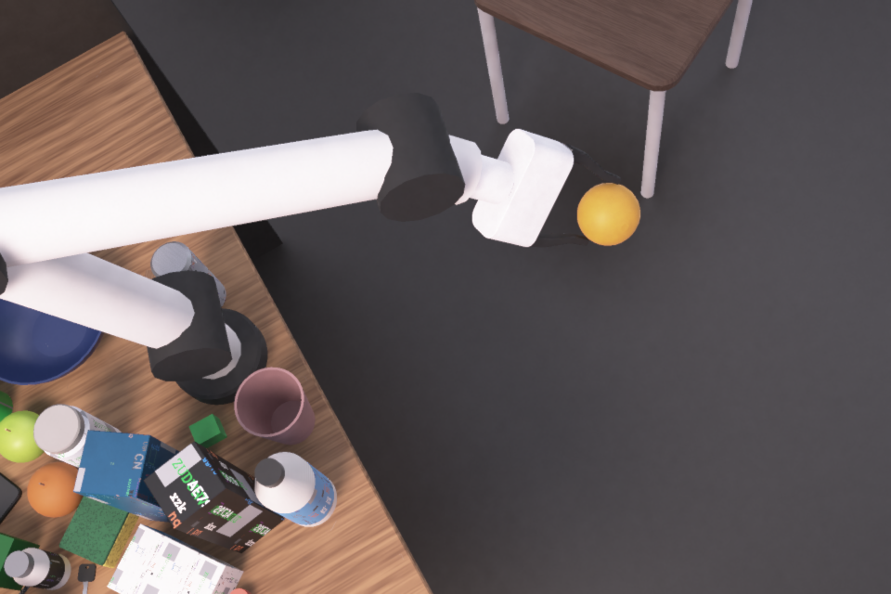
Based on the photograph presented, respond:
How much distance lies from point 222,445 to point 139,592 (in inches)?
8.13

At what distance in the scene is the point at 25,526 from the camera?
1287 mm

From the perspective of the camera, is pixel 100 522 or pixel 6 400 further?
pixel 6 400

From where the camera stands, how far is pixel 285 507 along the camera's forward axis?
44.07 inches

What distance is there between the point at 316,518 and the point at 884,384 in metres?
1.310

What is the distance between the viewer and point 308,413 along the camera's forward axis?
1230mm

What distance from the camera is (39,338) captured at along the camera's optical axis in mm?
1376

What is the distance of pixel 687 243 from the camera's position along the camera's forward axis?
2.174m

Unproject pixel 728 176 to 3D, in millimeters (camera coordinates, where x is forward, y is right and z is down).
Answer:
(2216, 620, -264)

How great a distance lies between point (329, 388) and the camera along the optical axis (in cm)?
216.9

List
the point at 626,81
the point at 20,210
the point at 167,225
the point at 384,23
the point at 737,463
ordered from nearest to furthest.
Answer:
the point at 20,210 → the point at 167,225 → the point at 737,463 → the point at 626,81 → the point at 384,23

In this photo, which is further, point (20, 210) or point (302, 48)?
point (302, 48)

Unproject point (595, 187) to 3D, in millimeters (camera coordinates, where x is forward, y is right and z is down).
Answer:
(1232, 183, -133)

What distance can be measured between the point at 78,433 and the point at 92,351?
152 mm

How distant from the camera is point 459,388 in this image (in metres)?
2.129

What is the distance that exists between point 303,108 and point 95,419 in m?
1.346

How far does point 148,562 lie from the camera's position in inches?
46.50
